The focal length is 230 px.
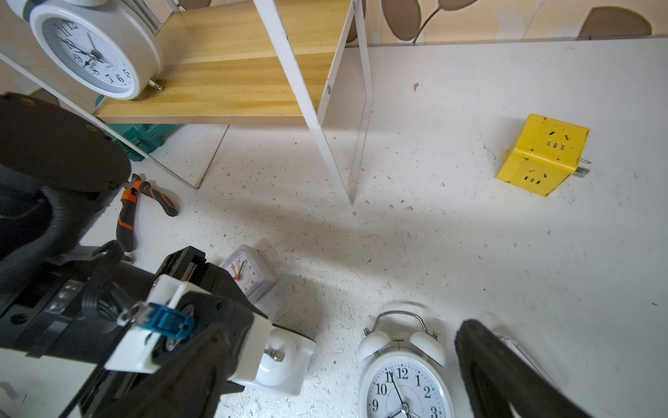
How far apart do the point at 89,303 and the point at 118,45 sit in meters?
0.213

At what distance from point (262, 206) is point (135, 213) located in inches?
9.83

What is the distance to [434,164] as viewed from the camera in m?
0.348

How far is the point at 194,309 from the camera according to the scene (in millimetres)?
138

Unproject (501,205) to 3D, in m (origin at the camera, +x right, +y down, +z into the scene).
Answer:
(0.209, 0.001, 0.303)

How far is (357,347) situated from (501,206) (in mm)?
244

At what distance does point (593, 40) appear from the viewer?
1.322ft

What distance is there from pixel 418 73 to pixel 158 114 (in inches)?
16.28

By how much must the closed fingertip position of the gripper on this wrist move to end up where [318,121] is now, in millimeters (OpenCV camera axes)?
(-19, -117, 104)

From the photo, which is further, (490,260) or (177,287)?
(490,260)

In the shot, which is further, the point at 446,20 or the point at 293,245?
the point at 446,20

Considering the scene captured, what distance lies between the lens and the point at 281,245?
1.114 ft

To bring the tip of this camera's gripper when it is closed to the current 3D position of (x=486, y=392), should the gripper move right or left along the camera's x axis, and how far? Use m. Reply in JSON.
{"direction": "right", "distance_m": 0.049}

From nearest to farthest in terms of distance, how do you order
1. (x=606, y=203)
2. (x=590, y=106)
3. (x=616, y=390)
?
(x=616, y=390) < (x=606, y=203) < (x=590, y=106)

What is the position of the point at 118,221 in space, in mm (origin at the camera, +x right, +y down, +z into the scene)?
(-378, 27, 399)

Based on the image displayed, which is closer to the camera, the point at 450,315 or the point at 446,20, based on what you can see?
the point at 450,315

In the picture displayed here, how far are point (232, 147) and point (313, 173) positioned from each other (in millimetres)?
186

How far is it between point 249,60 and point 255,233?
216 mm

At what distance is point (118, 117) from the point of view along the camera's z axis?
0.270 metres

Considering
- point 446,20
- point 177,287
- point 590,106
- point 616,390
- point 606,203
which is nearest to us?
point 177,287

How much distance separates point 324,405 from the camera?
0.250 meters

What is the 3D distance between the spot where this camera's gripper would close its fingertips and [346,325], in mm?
202

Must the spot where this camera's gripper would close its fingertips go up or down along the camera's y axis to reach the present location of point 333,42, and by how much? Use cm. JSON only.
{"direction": "up", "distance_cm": 21.0}

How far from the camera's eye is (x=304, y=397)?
0.255 meters

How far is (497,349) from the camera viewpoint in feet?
0.241

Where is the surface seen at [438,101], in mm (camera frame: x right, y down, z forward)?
(169, -164, 399)

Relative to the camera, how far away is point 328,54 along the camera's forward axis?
239mm
